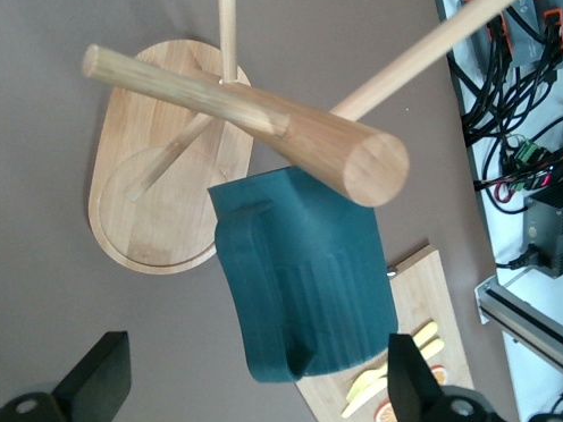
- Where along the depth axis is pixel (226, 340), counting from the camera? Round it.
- roughly 50 cm
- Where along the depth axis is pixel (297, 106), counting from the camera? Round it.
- roughly 18 cm
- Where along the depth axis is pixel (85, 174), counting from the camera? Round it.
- roughly 38 cm
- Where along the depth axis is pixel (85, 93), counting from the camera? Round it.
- roughly 35 cm
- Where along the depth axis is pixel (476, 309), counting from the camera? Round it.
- roughly 66 cm
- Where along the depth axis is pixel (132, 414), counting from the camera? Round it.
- roughly 49 cm
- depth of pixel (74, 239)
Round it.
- roughly 39 cm
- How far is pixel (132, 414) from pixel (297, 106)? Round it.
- roughly 44 cm
